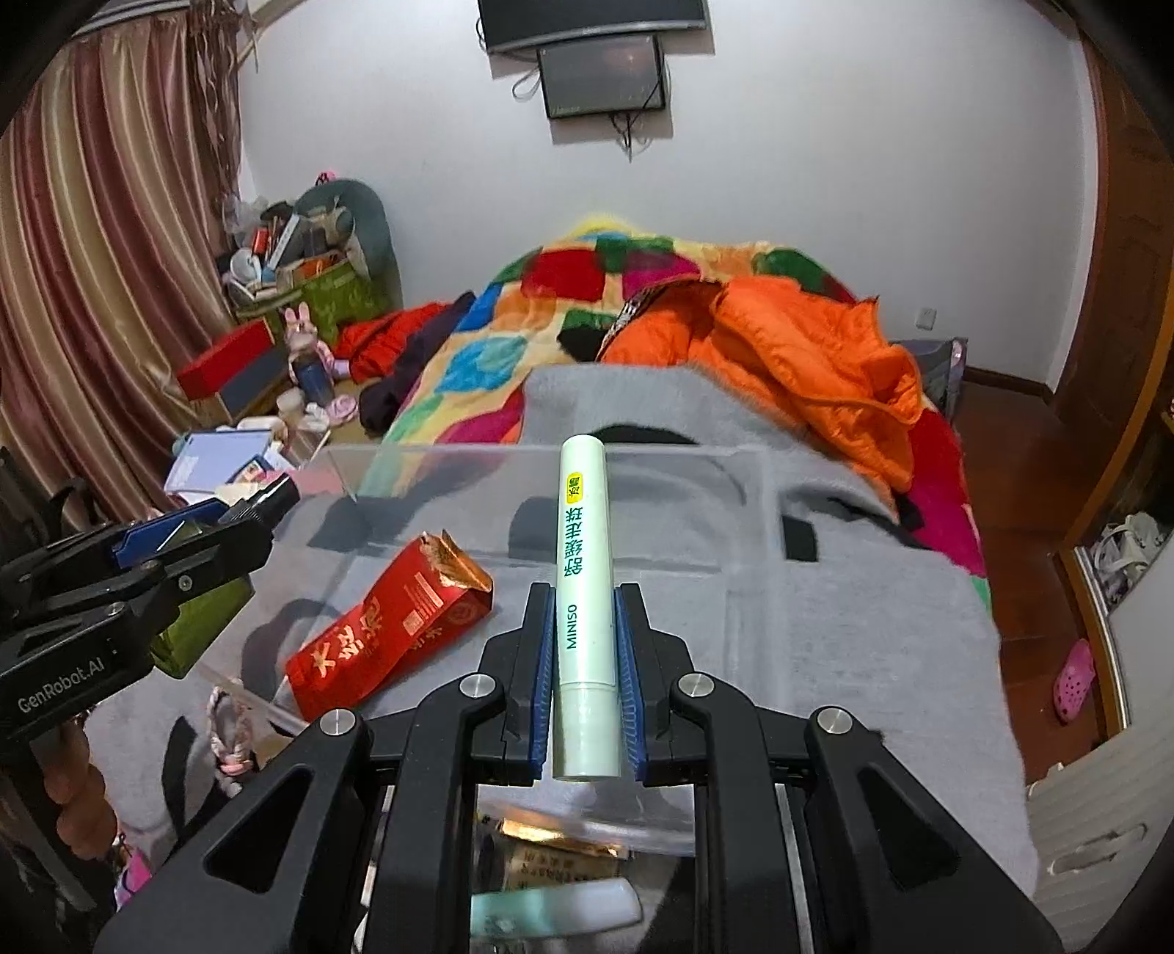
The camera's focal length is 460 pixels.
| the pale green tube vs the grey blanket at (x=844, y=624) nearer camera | pale green tube |
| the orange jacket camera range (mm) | 393 |
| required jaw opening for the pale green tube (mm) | 14 |
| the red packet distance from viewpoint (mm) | 215 |
